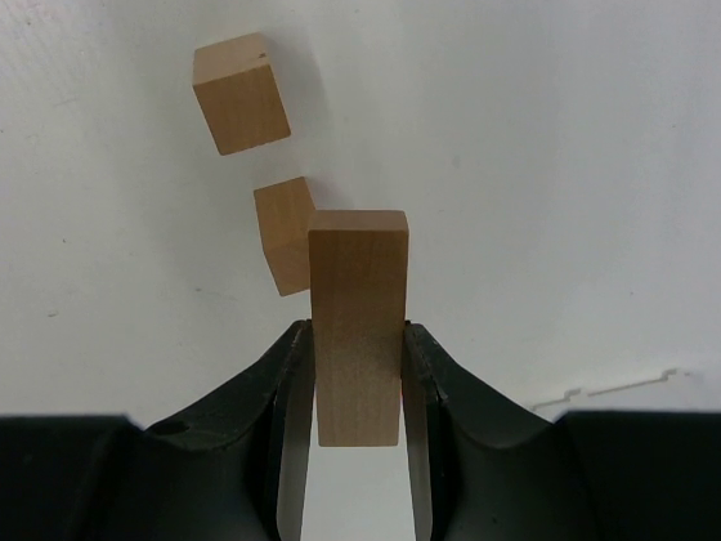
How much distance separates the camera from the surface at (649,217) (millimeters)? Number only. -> 299
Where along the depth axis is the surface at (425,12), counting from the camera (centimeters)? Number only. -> 20.0
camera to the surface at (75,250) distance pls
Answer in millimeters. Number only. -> 223
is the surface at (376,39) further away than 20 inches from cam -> no
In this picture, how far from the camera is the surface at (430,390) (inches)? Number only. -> 3.6
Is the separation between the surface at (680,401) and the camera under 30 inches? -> yes
